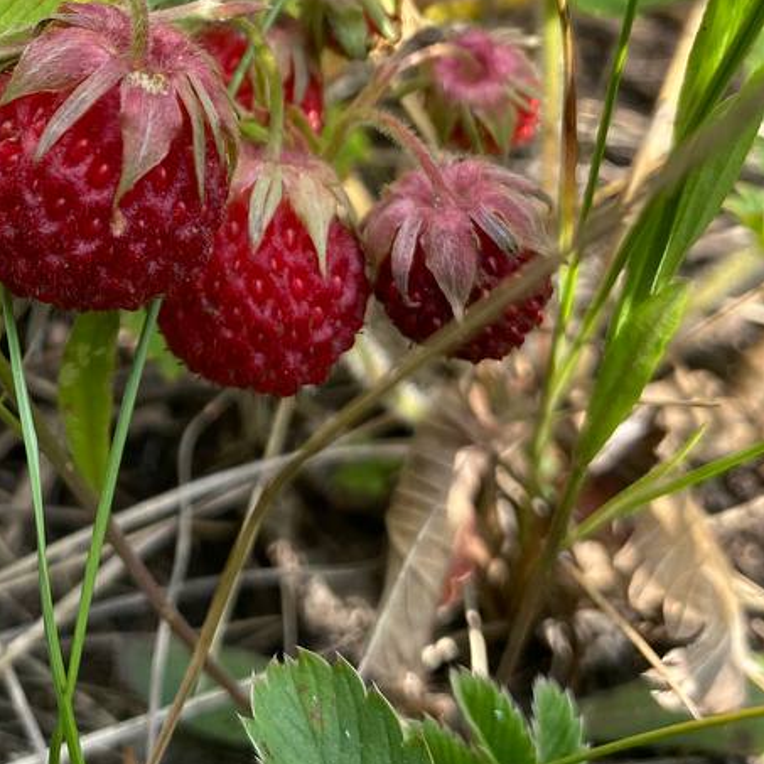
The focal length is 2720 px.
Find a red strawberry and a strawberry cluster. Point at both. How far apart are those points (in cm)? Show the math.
Red strawberry: pixel (96, 162), depth ≈ 13.6 cm
Strawberry cluster: pixel (233, 140), depth ≈ 14.1 cm
Gap in the image plane ≈ 0.7 cm
Depth gap = 14.1 − 13.6 = 0.5 cm
Distance = √(gap in the image plane² + depth gap²) = √(0.7² + 0.5²) = 0.9 cm
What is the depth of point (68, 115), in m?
0.135
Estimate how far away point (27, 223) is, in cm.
13.6
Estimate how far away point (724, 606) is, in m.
0.166
